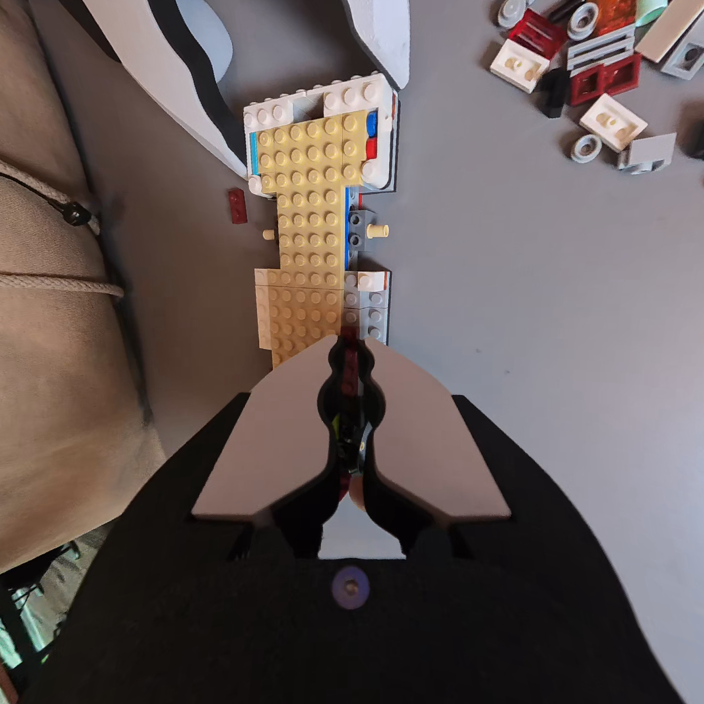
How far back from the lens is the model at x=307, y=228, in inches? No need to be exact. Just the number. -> 5
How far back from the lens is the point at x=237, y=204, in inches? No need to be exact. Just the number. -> 7
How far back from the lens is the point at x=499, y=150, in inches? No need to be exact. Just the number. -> 5
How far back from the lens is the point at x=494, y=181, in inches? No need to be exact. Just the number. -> 5
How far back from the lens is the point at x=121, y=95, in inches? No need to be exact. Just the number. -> 8
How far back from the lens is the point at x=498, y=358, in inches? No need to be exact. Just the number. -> 5
